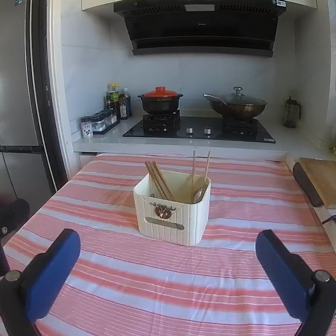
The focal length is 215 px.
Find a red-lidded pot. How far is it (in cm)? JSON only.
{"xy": [160, 100], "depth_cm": 108.9}
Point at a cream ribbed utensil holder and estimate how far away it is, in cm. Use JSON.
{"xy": [172, 217], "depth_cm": 45.5}
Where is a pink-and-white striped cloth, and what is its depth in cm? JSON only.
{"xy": [171, 292], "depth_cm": 36.7}
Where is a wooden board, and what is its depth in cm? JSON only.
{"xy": [335, 184], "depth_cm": 53.4}
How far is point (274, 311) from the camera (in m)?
0.298
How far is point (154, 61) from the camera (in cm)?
131.7
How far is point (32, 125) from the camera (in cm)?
96.1
